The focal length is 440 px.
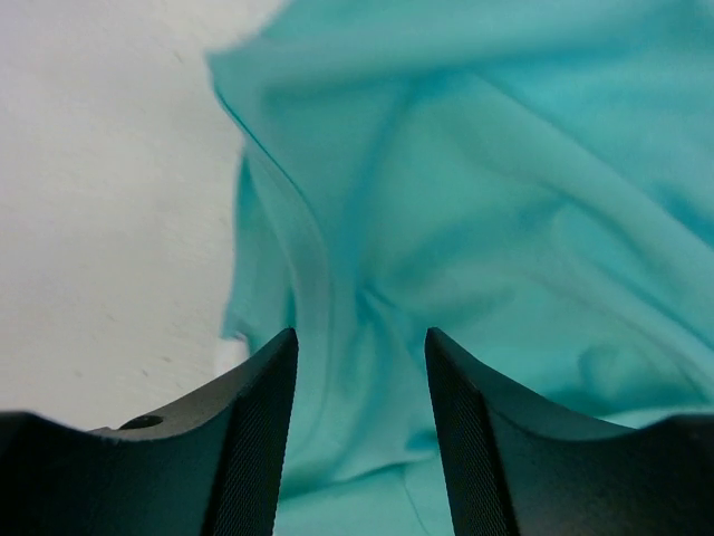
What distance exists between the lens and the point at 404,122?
182mm

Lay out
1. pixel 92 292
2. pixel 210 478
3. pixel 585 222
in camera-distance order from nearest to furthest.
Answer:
1. pixel 210 478
2. pixel 585 222
3. pixel 92 292

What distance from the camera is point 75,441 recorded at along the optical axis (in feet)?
0.132

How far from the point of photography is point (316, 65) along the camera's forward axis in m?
0.170

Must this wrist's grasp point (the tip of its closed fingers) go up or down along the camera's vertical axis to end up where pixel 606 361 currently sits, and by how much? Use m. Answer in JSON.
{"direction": "down", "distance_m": 0.023}

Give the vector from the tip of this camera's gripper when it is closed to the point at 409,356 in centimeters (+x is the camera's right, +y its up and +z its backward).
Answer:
(2.3, -2.2, -6.5)

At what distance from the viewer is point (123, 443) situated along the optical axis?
0.043 m

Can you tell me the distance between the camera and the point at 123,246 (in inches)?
8.07

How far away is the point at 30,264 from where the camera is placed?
0.688 feet

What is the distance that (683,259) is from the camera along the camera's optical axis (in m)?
0.189

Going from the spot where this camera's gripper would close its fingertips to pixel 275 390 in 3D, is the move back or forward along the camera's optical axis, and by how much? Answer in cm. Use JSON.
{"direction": "back", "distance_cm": 3.9}

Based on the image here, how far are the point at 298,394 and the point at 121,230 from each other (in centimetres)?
11.5

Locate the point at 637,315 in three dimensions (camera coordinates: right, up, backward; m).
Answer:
(0.124, -0.018, -0.199)

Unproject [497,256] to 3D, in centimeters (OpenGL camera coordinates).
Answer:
(5.9, 0.8, -19.7)

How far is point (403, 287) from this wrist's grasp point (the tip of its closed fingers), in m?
0.059

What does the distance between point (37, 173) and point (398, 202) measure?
163mm

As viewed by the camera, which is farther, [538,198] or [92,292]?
[92,292]

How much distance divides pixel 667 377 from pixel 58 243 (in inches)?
11.71

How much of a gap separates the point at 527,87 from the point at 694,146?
0.075 m

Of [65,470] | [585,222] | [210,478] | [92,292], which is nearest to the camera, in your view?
[65,470]

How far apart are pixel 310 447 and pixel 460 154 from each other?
162mm

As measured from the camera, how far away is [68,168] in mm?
194

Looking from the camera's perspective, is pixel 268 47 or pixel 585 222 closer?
pixel 268 47

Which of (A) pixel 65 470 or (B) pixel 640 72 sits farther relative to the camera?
(B) pixel 640 72

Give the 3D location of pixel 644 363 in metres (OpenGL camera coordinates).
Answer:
(0.133, -0.042, -0.207)

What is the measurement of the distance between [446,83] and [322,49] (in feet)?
0.166

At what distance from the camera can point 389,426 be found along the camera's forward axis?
0.735 ft
